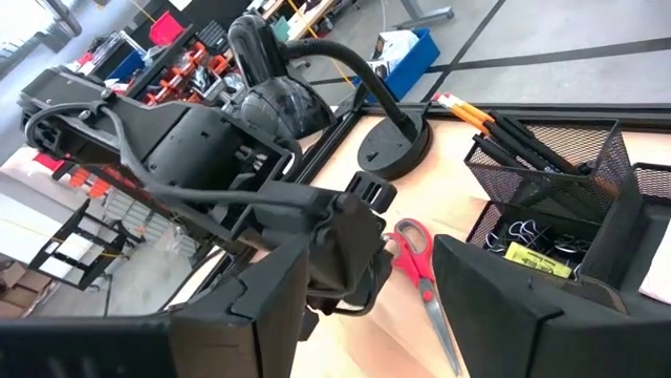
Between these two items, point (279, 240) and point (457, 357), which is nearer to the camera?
point (279, 240)

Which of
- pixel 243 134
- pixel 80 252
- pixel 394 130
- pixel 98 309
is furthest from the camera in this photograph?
pixel 80 252

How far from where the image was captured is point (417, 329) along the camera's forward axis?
0.349 m

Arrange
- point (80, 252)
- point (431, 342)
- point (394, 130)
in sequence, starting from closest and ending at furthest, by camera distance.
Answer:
point (431, 342) < point (394, 130) < point (80, 252)

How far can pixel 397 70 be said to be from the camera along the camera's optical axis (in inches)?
89.54

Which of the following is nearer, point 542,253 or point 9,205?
point 542,253

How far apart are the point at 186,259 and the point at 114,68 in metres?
2.231

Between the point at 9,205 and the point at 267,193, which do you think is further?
the point at 9,205

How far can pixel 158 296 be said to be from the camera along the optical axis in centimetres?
290.9

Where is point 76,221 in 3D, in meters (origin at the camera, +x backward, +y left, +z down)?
(-4.085, 3.177, 0.362)

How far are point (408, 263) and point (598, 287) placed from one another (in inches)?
7.28

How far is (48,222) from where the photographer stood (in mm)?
4242

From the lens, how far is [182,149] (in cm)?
23.1

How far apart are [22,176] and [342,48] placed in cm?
526.9

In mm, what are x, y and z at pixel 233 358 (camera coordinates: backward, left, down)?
(-50, 15, 25)

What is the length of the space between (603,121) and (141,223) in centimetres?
278.8

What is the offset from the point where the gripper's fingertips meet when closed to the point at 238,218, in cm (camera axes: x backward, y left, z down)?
(-12.6, 7.9, 0.1)

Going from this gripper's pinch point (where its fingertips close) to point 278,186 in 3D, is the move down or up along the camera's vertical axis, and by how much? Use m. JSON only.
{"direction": "up", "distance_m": 0.022}

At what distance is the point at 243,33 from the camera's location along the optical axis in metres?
0.382

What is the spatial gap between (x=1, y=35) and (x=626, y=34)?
5239 millimetres

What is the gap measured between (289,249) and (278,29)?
7.915 ft

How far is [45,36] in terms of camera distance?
373.2 cm

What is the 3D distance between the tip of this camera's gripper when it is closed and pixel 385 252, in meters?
0.185

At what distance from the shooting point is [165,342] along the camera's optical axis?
3.5cm

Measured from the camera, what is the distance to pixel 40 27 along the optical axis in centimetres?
361.2

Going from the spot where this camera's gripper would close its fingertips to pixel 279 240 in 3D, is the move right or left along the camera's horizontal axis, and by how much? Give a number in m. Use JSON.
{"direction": "left", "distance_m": 0.049}

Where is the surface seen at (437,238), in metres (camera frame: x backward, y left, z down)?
(-0.103, -0.031, 0.014)
